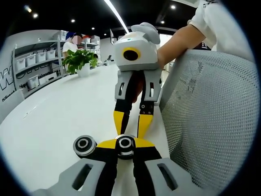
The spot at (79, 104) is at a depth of 26.9 centimeters.
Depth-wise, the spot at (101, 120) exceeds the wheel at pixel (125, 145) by 8.4 centimeters.
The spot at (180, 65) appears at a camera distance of 21.0 centimeters.
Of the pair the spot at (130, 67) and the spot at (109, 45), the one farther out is the spot at (109, 45).
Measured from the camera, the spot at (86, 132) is 16.0 centimeters away.
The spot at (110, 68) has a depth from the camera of 104.1 centimeters.
